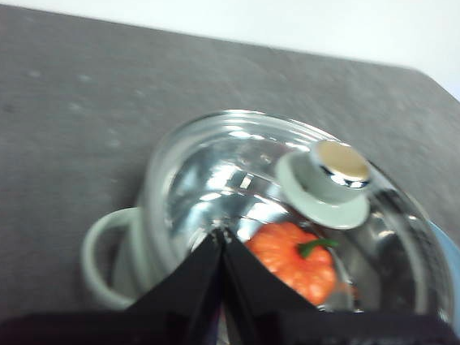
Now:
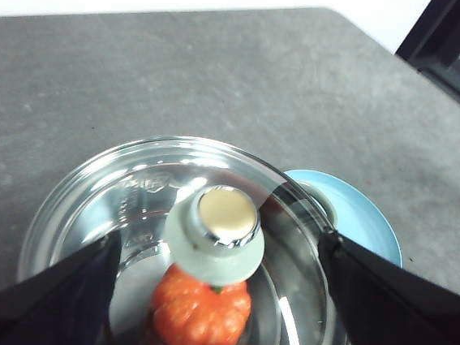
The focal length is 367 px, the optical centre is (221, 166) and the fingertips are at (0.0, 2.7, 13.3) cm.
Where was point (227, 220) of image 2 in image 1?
[341, 165]
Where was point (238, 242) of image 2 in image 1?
[349, 183]
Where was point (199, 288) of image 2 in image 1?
[287, 248]
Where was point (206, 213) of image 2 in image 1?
[322, 155]
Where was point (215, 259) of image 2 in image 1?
[320, 202]
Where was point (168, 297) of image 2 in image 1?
[259, 248]
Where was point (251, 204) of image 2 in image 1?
[361, 160]
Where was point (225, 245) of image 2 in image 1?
[337, 183]
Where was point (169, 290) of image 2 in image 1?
[261, 242]
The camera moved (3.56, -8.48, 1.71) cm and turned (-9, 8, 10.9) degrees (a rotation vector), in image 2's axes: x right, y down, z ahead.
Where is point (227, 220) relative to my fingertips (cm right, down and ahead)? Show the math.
Same point in image 1: (341, 165)
Lens distortion: small
Without the rotation = (341, 165) rotated by (9, -8, -10.9) degrees = (280, 91)
Parallax in y = 91 - 220 = -129 px
Pixels from centre = 91 - 166 = -75 px
Depth = (focal length · move down - pixels from centre · move ahead) / parallax = (367 · (-8.48) - (-75) · 1.71) / (-129) = (-3112.16 - (-128.25)) / (-129) = -2983.91 / (-129) = 23.1 cm
Right of the camera = (x - centre x) · depth / focal length = (227 - 221) · 23.1 / 367 = 0.4 cm
Down from the camera = (y - centre y) · depth / focal length = (220 - 166) · 23.1 / 367 = 3.4 cm
Offset = (right, down, depth) - fingertips = (0.4, 3.4, 23.1) - (0.0, 2.7, 13.3) = (0.4, 0.7, 9.8) cm
Is that point where the fingertips would close? no
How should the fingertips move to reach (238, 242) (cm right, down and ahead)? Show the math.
Same point in image 1: (349, 183)
Lens distortion: small
Without the rotation = (349, 183) rotated by (9, -8, -10.9) degrees = (290, 107)
Parallax in y = 107 - 242 = -135 px
Pixels from centre = 107 - 166 = -59 px
Depth = (focal length · move down - pixels from centre · move ahead) / parallax = (367 · (-8.48) - (-59) · 1.71) / (-135) = (-3112.16 - (-100.89)) / (-135) = -3011.27 / (-135) = 22.3 cm
Right of the camera = (x - centre x) · depth / focal length = (238 - 221) · 22.3 / 367 = 1.0 cm
Down from the camera = (y - centre y) · depth / focal length = (242 - 166) · 22.3 / 367 = 4.6 cm
Offset = (right, down, depth) - fingertips = (1.0, 4.6, 22.3) - (0.0, 2.7, 13.3) = (1.0, 1.9, 9.0) cm
Is that point where the fingertips would close? no
